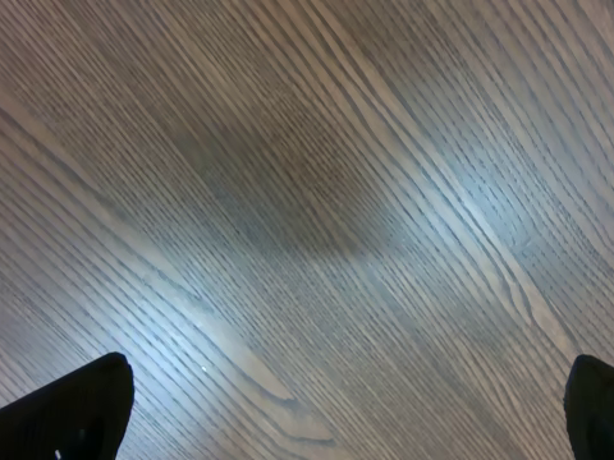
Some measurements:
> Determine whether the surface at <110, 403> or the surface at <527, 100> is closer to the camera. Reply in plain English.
The surface at <110, 403> is closest.
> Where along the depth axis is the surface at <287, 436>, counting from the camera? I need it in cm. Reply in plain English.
The depth is 27.2cm.
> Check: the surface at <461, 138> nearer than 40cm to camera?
yes
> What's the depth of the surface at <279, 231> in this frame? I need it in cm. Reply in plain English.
Maybe 24.3cm.
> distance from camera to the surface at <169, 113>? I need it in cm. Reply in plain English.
That's 23.3cm.
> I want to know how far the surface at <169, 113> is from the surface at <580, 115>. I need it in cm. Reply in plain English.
That's roughly 22.6cm.
